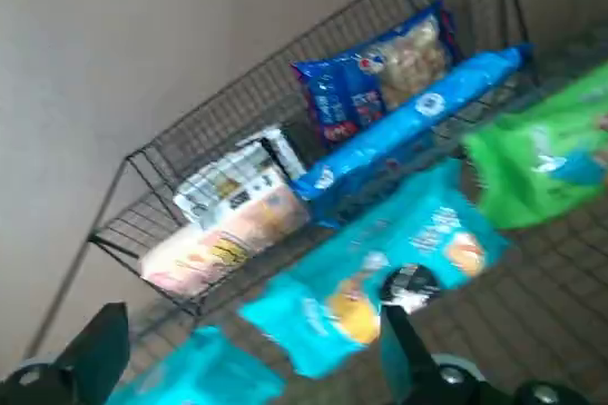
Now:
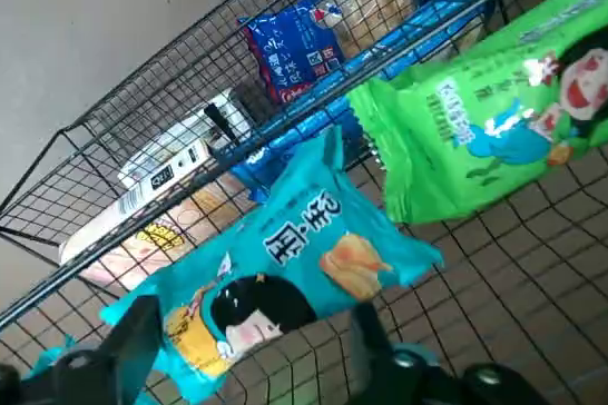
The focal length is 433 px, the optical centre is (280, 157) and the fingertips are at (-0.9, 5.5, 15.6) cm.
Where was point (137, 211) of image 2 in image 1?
[217, 228]
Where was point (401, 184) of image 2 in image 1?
[498, 198]
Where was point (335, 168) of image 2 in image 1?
[454, 189]
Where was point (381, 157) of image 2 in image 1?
[486, 179]
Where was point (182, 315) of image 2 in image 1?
[342, 300]
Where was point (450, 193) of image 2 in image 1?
[534, 205]
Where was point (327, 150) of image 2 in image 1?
[449, 176]
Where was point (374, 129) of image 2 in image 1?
[483, 160]
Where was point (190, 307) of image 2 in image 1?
[350, 294]
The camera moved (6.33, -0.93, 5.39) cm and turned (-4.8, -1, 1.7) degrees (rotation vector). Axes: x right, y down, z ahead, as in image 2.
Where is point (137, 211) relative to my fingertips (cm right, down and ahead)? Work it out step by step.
Same point in image 1: (217, 228)
Lens distortion: small
Without the rotation = (217, 228) rotated by (4.8, 1, -1.7) degrees = (227, 193)
Parallax in x = 227 - 137 = 90 px
Pixels from centre = 227 - 280 = -53 px
Depth = (focal length * move right - pixels from centre * move ahead) / parallax = (433 * 6.33 - (-53) * 5.39) / 90 = (2740.89 - (-285.67)) / 90 = 3026.56 / 90 = 33.6 cm
Right of the camera = (x - centre x) * depth / focal length = (137 - 280) * 33.6 / 433 = -11.1 cm
Down from the camera = (y - centre y) * depth / focal length = (211 - 157) * 33.6 / 433 = 4.2 cm
From the fingertips = (right, down, depth) - fingertips = (-11.1, 4.2, 33.6) - (-0.9, 5.5, 15.6) = (-10.2, -1.3, 18.0) cm
Is that point where the fingertips would close? no
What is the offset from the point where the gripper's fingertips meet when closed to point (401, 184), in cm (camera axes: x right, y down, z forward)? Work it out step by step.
Same point in image 1: (498, 198)
Lens distortion: small
Without the rotation = (498, 198) rotated by (4.8, 1, -1.7) degrees = (507, 155)
Parallax in x = 507 - 401 = 106 px
Pixels from centre = 507 - 280 = 227 px
Depth = (focal length * move right - pixels from centre * move ahead) / parallax = (433 * 6.33 - 227 * 5.39) / 106 = (2740.89 - 1223.53) / 106 = 1517.36 / 106 = 14.3 cm
Right of the camera = (x - centre x) * depth / focal length = (401 - 280) * 14.3 / 433 = 4.0 cm
Down from the camera = (y - centre y) * depth / focal length = (184 - 157) * 14.3 / 433 = 0.9 cm
From the fingertips = (right, down, depth) - fingertips = (4.0, 0.9, 14.3) - (-0.9, 5.5, 15.6) = (4.9, -4.6, -1.3) cm
Is that point where the fingertips would close? no
